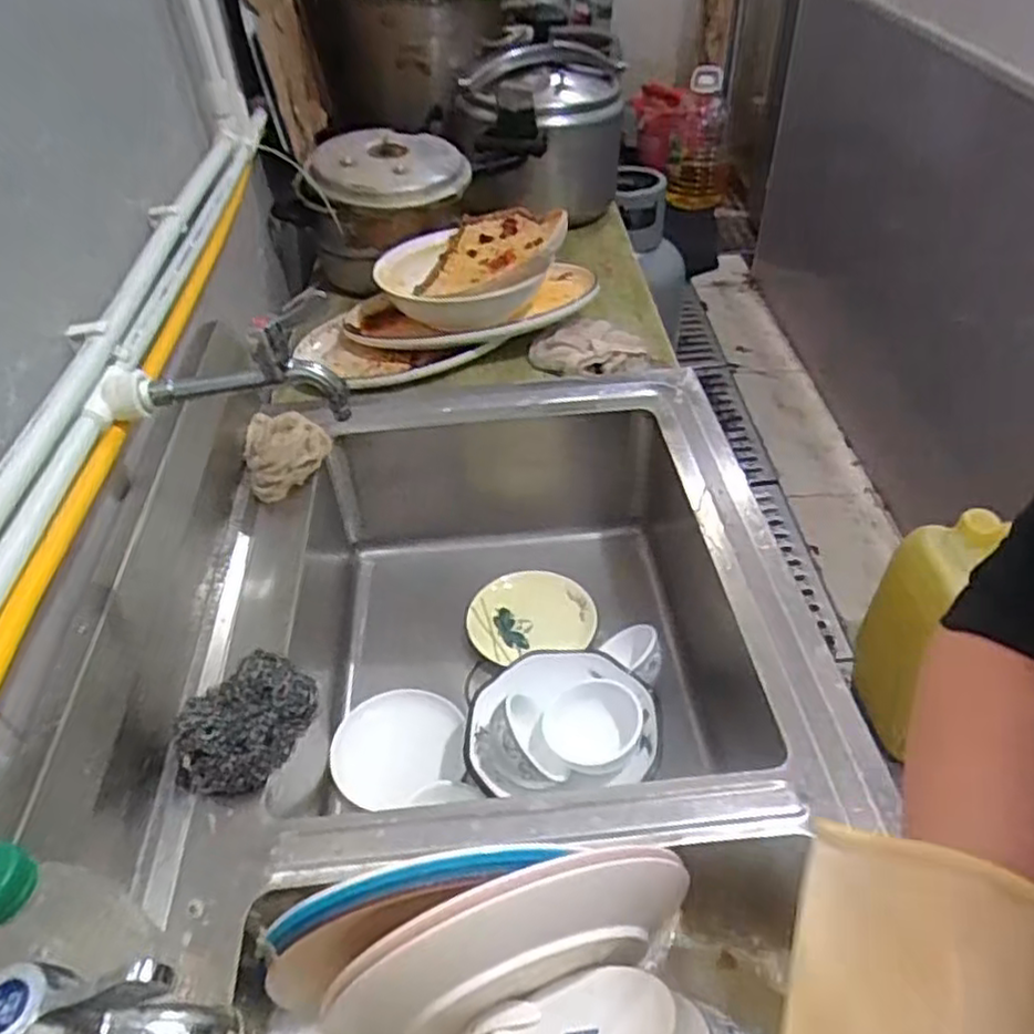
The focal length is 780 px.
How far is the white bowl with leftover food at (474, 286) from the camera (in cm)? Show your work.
Edges: (378, 289), (568, 227)
Physical span ≈ 30.1 cm
Span in pixels = sqrt((568 - 378)^2 + (289 - 227)^2) = 200 px
Depth = focal length * physical span / span in pixels = 780 * 30.1 / 200 = 117.4 cm
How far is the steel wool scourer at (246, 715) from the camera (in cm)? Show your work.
Edges: (289, 660), (191, 793)
Physical span ≈ 13.2 cm
Span in pixels = sqrt((289 - 191)^2 + (793 - 660)^2) = 165 px
Depth = focal length * physical span / span in pixels = 780 * 13.2 / 165 = 62.4 cm
